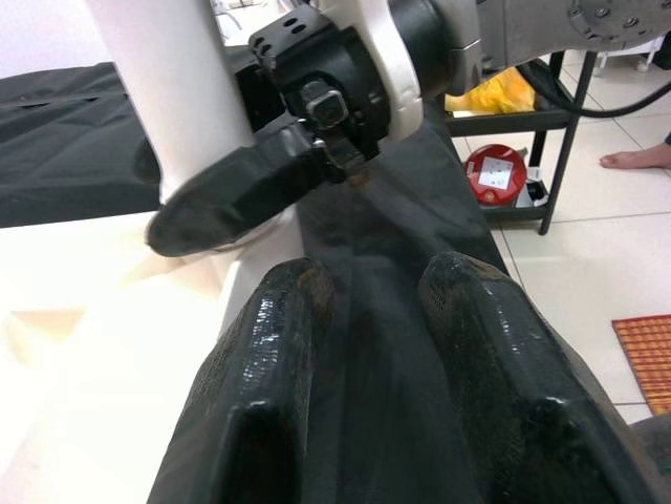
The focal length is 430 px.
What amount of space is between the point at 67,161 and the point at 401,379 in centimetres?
32.7

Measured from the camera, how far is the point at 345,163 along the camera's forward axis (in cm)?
15.2

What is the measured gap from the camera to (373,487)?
0.13 m

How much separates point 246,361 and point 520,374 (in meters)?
0.04

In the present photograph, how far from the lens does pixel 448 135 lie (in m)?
0.30

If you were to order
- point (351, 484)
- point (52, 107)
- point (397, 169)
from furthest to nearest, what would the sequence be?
point (52, 107)
point (397, 169)
point (351, 484)

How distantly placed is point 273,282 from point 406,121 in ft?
0.33

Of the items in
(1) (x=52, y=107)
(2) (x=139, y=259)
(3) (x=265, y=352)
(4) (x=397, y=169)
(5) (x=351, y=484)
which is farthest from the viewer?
(1) (x=52, y=107)

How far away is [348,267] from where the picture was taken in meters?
0.21

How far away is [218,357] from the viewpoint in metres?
0.07

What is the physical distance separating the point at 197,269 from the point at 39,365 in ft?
0.27

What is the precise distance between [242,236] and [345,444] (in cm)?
8.0

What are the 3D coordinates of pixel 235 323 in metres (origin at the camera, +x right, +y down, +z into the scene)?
(-0.018, 0.012, 0.072)

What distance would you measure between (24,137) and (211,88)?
1.205 ft

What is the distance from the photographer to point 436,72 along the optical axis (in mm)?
164

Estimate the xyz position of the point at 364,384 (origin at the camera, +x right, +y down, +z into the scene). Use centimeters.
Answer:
(1.0, 4.9, 16.0)

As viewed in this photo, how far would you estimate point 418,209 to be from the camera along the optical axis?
0.24 m

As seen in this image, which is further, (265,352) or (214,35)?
(214,35)

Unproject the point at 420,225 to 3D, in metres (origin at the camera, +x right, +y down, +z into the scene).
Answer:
(0.044, -0.016, 0.228)

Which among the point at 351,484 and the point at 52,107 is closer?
the point at 351,484

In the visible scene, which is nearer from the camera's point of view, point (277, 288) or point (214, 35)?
point (277, 288)

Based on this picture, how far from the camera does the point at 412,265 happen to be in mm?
205

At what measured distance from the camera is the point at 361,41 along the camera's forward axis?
5.81 inches
